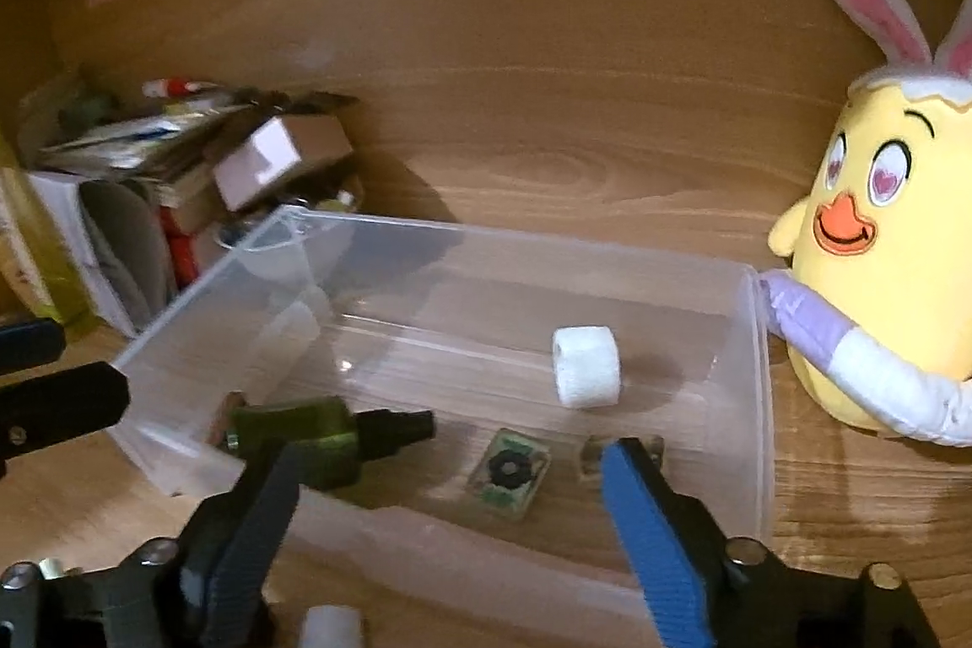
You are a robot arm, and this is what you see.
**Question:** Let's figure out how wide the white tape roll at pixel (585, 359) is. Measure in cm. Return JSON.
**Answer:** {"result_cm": 3.0}

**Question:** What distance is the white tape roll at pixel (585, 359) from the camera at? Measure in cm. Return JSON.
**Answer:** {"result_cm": 22.8}

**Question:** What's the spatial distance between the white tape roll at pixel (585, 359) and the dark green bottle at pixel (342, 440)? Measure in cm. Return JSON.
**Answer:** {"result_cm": 11.2}

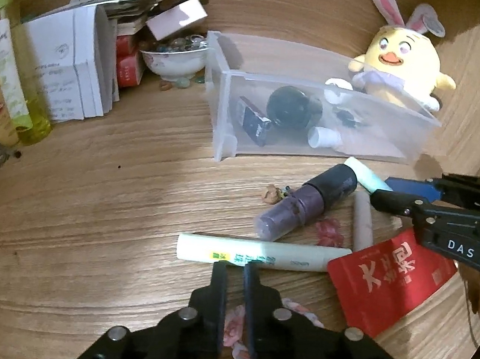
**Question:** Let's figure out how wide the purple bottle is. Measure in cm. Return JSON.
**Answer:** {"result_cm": 2.3}

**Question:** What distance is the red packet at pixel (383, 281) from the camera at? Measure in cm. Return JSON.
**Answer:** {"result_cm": 11.9}

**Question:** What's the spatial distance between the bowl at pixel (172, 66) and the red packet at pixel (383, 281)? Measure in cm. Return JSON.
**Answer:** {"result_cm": 30.8}

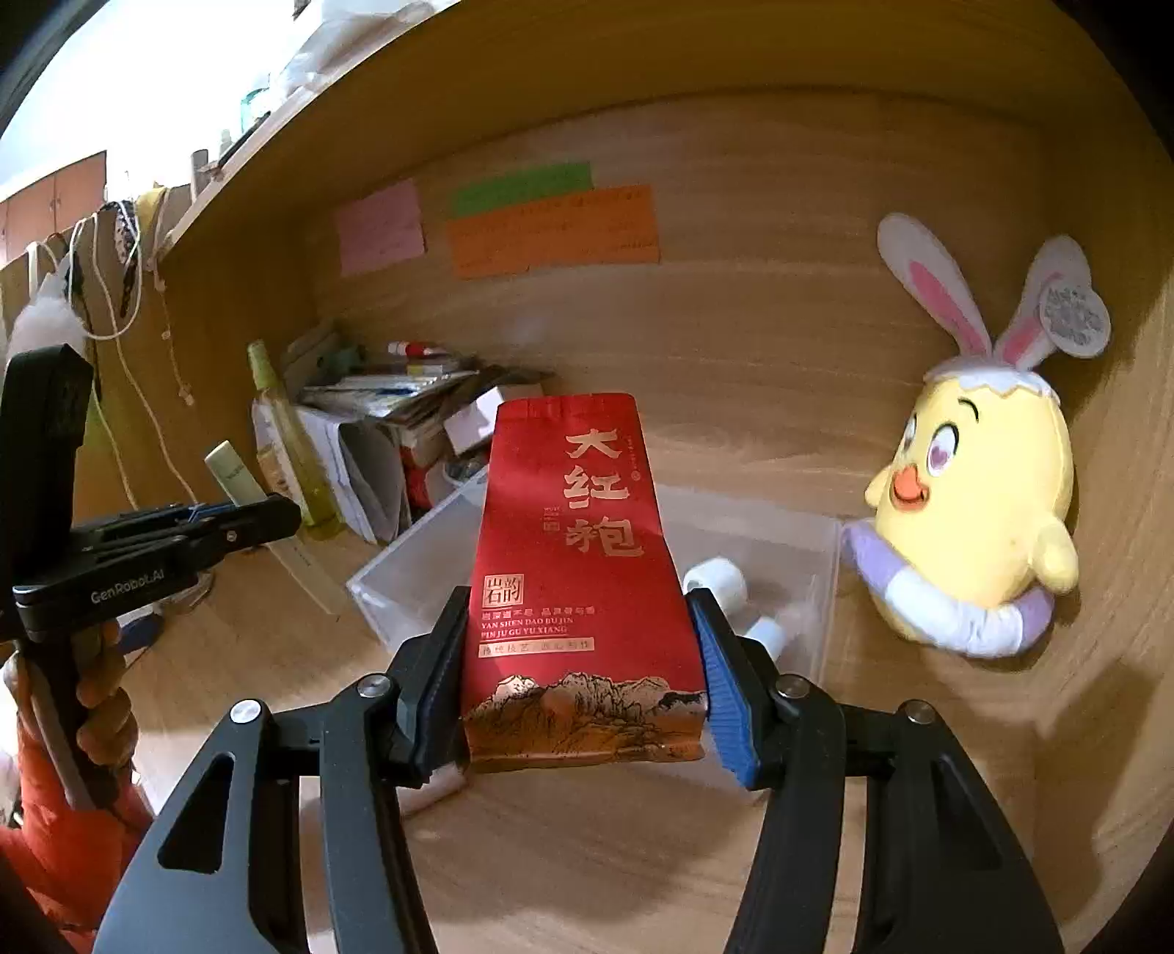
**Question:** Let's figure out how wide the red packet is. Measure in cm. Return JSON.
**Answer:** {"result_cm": 5.2}

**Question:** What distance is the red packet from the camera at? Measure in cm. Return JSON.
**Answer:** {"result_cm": 9.5}

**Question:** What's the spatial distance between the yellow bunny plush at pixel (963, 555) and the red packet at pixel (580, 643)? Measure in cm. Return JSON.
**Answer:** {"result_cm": 21.0}

